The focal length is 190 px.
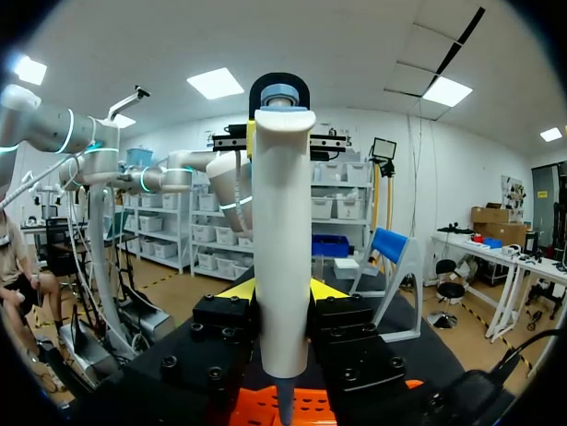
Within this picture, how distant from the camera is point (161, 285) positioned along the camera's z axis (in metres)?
2.04

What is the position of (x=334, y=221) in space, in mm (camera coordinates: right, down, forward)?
(560, 97, 2101)

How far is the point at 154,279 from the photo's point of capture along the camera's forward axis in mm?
2147

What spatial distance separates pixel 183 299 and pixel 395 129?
3.69m

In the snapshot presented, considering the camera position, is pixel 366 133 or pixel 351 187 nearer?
pixel 351 187

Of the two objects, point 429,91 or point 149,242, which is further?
point 149,242

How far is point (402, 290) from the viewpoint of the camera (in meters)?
2.15

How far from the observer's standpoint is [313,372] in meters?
0.29

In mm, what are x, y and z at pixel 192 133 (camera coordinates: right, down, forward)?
(-1682, -1458, 3084)

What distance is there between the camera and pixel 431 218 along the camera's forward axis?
2.35 m

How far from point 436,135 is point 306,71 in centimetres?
235.4

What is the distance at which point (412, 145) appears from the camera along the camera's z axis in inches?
94.06

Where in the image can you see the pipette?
(283, 224)

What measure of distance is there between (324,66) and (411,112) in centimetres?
167.8

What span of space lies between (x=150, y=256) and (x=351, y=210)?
321.8cm

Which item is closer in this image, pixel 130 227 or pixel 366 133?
pixel 366 133

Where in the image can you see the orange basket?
(254, 412)

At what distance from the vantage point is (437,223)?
233.1 centimetres

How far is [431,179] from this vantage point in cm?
234.6
